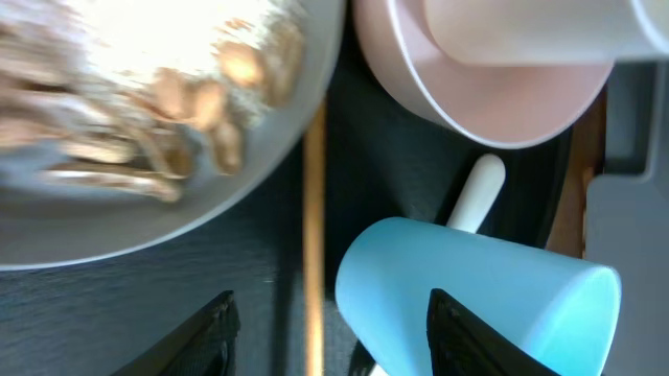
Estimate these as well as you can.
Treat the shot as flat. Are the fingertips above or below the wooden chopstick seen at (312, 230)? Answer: Below
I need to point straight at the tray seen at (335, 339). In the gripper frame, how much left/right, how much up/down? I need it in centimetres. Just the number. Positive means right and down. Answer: (0.1, 7.3)
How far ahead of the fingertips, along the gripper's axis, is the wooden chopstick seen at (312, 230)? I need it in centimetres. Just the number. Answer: 5.3
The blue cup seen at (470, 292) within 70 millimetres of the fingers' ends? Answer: Yes
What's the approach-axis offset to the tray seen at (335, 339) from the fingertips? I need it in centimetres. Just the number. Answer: 5.0
